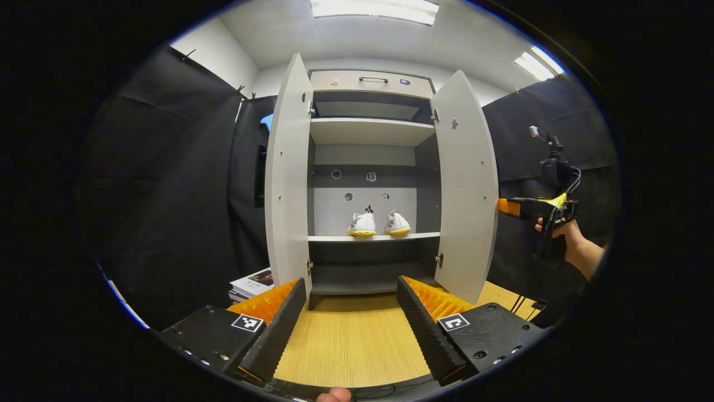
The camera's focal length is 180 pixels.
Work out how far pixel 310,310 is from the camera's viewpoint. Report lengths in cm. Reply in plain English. 52.0 cm from the camera.
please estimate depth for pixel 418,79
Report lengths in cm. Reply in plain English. It's about 54.4 cm away.
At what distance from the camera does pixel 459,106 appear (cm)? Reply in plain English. It's roughly 37.9 cm from the lens.
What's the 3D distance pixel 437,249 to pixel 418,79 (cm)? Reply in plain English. Approximately 77.7 cm.
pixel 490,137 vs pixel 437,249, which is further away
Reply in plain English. Pixel 437,249 is further.
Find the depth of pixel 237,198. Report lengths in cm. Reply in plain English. I'd estimate 85.8 cm.
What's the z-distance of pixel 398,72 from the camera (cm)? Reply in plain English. The depth is 54.1 cm.
